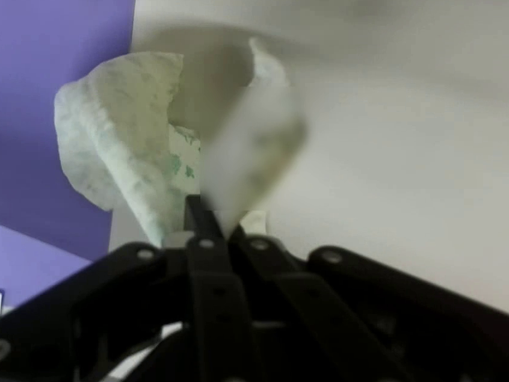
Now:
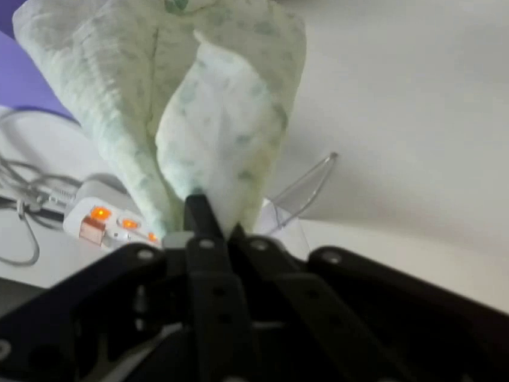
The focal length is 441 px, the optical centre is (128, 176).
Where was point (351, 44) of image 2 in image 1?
[425, 176]
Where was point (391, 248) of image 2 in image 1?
out of view
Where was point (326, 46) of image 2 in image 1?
[395, 182]
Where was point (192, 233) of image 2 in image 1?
on the gripper
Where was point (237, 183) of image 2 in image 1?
moved
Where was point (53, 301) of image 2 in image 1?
on the gripper
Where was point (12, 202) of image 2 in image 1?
out of view
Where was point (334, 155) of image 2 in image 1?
hidden
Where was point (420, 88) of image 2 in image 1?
out of view
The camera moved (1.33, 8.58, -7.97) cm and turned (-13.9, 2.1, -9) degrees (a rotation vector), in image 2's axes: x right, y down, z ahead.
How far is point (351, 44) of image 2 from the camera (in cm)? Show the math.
Same point in image 1: (425, 176)
Lens distortion: small
Corrected for the turn = (425, 176) rotated by (13.9, -2.1, 9) degrees = (412, 114)
Disparity in y = 114 − 44 = 70 px
Pixels from centre = 114 − 176 = -62 px
Depth = (focal length × move down − pixels from centre × move ahead) ÷ disparity = (441 × 8.58 − (-62) × (-7.97)) ÷ 70 = (3783.78 − 494.14) ÷ 70 = 3289.64 ÷ 70 = 47.0 cm
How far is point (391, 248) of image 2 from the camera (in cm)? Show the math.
Same point in image 1: out of view, so can't triangulate
Estimated depth ≈ 66.2 cm
